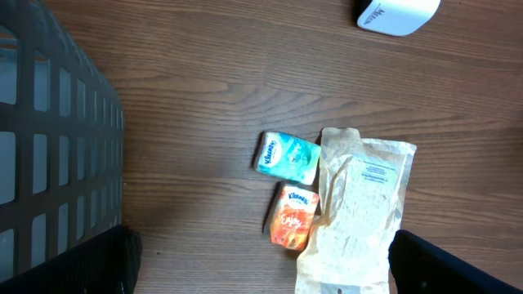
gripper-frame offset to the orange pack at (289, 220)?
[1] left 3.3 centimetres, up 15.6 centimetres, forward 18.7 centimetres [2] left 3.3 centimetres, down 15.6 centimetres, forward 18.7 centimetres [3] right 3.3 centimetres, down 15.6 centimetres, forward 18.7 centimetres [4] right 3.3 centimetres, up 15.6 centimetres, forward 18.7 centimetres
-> 3
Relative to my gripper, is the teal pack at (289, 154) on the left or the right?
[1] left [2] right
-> 2
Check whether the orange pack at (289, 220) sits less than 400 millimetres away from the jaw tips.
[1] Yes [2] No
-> 1
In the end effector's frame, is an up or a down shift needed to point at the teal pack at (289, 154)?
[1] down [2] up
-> 1
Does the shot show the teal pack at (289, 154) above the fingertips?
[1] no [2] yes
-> 2
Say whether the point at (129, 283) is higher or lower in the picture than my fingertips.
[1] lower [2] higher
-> 1
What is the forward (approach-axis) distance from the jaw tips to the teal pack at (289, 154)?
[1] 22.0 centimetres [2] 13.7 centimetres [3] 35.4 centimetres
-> 1
